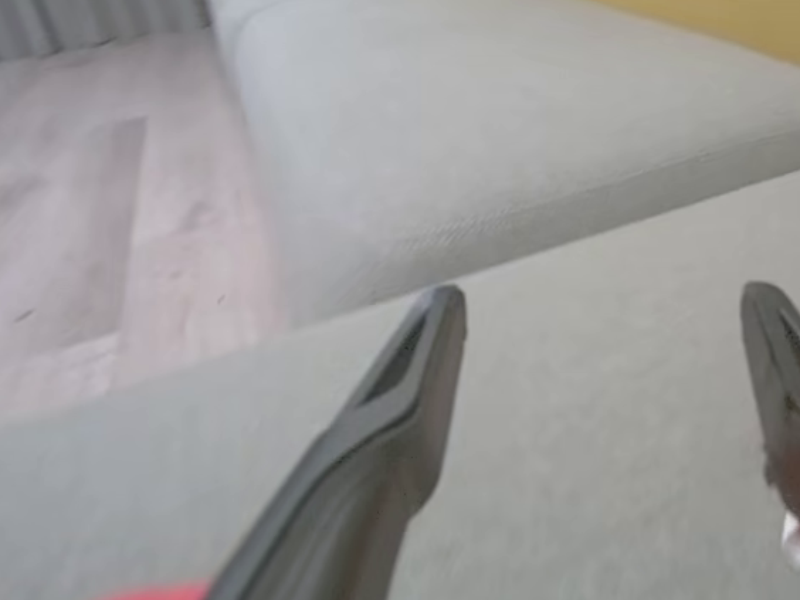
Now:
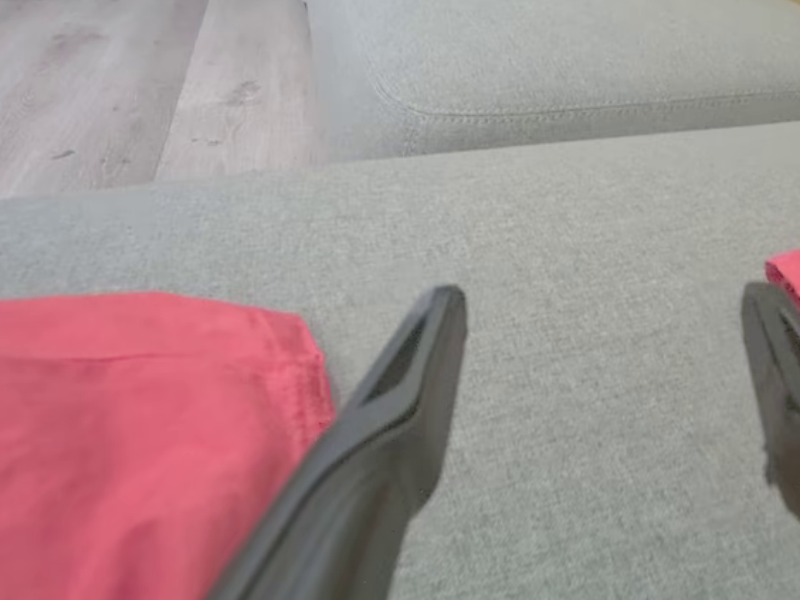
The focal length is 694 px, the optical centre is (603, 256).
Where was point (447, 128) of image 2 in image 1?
[409, 253]
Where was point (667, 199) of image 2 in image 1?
[648, 323]
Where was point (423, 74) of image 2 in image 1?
[375, 199]
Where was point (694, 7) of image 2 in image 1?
[633, 72]
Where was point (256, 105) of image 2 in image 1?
[212, 226]
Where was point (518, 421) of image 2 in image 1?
out of view
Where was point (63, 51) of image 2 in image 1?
[7, 203]
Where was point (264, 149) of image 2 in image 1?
[228, 272]
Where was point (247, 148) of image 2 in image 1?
[210, 273]
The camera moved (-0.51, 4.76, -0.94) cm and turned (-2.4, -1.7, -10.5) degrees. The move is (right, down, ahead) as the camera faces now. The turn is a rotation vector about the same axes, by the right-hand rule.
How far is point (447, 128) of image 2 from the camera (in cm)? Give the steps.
Match in image 1: (409, 253)
Lens distortion: small
With the camera's turn undone = (409, 253) rotated by (2.4, 1.7, 10.5) degrees = (437, 191)
Parallax in y = 191 - 128 = 63 px
Pixels from centre = 191 - 256 = -65 px
Depth = (focal length * move down - pixels from centre * move ahead) / parallax = (694 * 4.76 - (-65) * (-0.94)) / 63 = (3303.44 - 61.1) / 63 = 3242.34 / 63 = 51.5 cm
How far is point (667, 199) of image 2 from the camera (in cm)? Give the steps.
Match in image 1: (648, 323)
Lens distortion: small
With the camera's turn undone = (648, 323) rotated by (2.4, 1.7, 10.5) degrees = (658, 303)
Parallax in y = 303 - 199 = 104 px
Pixels from centre = 303 - 256 = 47 px
Depth = (focal length * move down - pixels from centre * move ahead) / parallax = (694 * 4.76 - 47 * (-0.94)) / 104 = (3303.44 - (-44.18)) / 104 = 3347.62 / 104 = 32.2 cm
